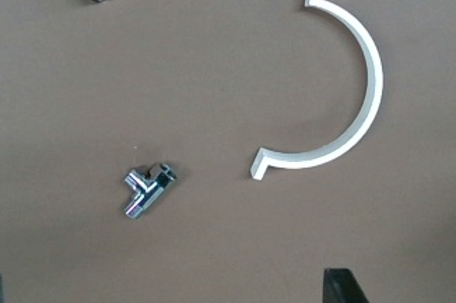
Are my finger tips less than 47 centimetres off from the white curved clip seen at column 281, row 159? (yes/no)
Yes

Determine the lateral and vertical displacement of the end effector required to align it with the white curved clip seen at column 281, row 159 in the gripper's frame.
8.6 centimetres to the right, then 4.4 centimetres down

